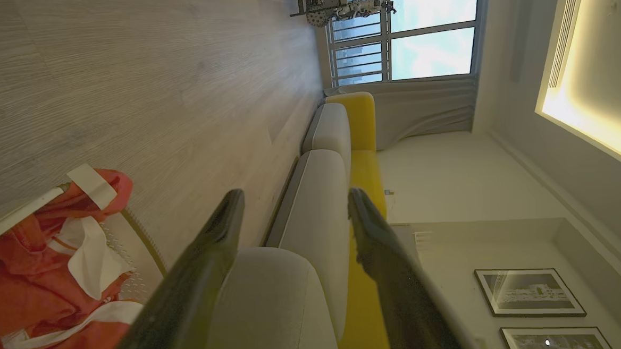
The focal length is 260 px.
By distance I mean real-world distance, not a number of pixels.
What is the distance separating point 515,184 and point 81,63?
3.43 m

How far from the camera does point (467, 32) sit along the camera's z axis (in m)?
3.39

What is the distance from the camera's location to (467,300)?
80.62 inches

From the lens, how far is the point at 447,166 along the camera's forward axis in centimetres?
312.3

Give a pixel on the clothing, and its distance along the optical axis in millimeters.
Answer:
(28, 279), 281 millimeters

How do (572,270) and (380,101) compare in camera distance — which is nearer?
(572,270)

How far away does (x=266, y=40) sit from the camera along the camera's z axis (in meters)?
1.46

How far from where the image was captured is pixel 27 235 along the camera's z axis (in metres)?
0.27

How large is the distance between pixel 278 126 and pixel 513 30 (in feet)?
11.29

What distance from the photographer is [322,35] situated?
3387 mm

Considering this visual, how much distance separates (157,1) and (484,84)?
3.98m

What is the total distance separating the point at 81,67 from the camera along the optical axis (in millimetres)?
445

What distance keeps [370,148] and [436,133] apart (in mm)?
1367

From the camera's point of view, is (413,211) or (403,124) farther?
(403,124)

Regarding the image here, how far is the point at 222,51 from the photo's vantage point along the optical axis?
0.96 meters

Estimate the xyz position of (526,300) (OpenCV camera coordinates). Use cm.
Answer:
(165.3, 96.7, 198.6)

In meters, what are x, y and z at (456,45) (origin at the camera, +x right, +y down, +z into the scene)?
(1.980, -1.758, 3.465)

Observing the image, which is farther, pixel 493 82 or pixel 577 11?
pixel 493 82
